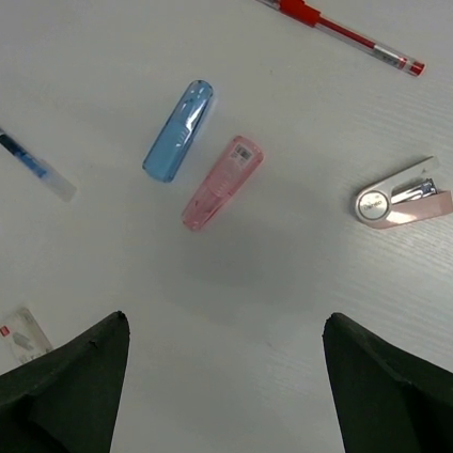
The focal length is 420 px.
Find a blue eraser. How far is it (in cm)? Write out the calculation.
Position in the image: (178, 130)
Opposite edges: (154, 178), (204, 82)
Span in pixels = sqrt((204 - 154)^2 + (178 - 82)^2) = 108 px
Real span: about 8.5 cm
Distance from the camera = focal length * real span / span in pixels = 420 * 8.5 / 108 = 33.1 cm
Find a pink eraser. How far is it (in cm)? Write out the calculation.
Position in the image: (222, 182)
Opposite edges: (186, 225), (253, 143)
Span in pixels = sqrt((253 - 186)^2 + (225 - 143)^2) = 106 px
Real span: about 8.5 cm
Distance from the camera = focal length * real span / span in pixels = 420 * 8.5 / 106 = 33.7 cm
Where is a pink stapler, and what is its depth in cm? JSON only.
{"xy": [403, 197], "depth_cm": 29.2}
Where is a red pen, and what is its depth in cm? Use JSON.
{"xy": [344, 32], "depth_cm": 30.1}
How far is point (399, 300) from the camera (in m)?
0.325
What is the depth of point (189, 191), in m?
0.348
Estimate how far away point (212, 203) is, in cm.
33.7
